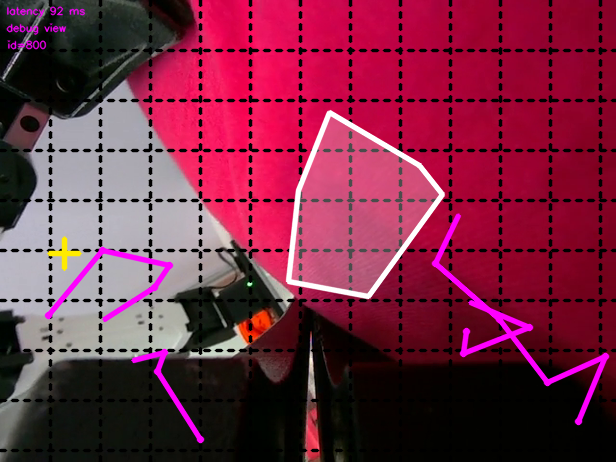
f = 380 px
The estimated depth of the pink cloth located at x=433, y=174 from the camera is 6.5 centimetres.
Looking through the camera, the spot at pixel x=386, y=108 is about 6.8 centimetres away.
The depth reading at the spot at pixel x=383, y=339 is 9.2 centimetres.
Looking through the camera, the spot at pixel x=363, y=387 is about 3.3 centimetres away.
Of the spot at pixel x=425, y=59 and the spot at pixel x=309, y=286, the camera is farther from the spot at pixel x=309, y=286.
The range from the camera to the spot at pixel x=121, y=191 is 70.9 centimetres.
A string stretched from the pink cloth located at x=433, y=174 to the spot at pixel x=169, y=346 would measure 54.1 centimetres.
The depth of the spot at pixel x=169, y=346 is 52.8 centimetres.
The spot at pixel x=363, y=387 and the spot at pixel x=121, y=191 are 77.7 centimetres apart.
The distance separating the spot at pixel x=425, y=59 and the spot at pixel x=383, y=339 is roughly 6.2 centimetres.
